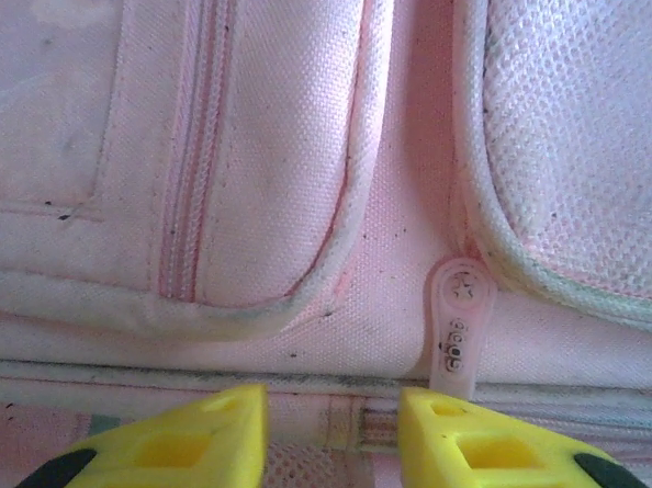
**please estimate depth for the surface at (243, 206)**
Around 8.1cm.

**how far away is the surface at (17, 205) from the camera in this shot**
9.3cm.

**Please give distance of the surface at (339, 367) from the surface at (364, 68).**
About 6.1cm.

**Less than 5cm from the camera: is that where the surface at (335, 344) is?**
nope

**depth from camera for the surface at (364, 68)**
Estimated at 7.9cm.

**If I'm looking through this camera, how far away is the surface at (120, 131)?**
Looks like 9.1cm.

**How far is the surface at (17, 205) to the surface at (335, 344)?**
roughly 7.5cm

